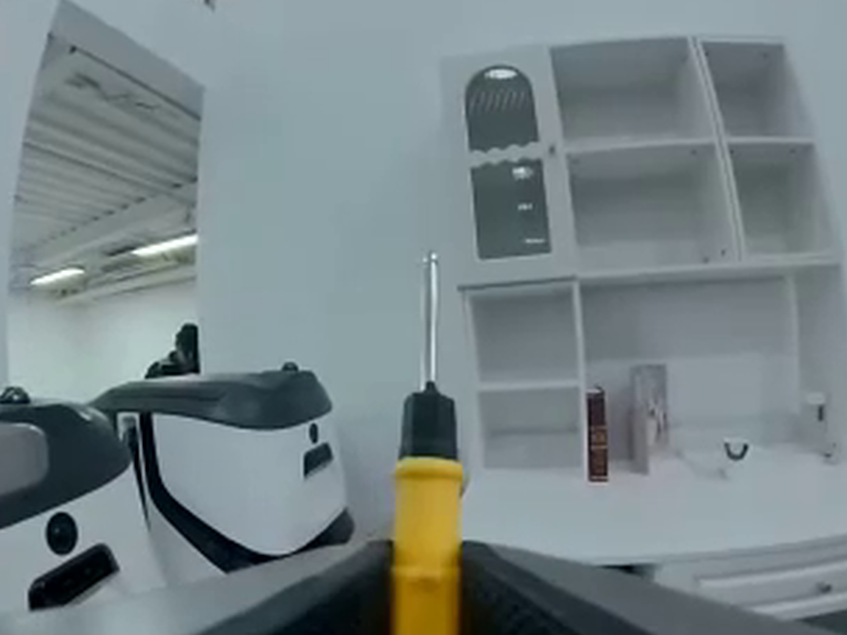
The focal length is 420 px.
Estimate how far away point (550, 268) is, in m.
0.983
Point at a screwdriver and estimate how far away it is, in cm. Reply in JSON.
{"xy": [424, 628], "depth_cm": 9.7}
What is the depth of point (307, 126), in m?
1.481
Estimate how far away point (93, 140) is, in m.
2.229
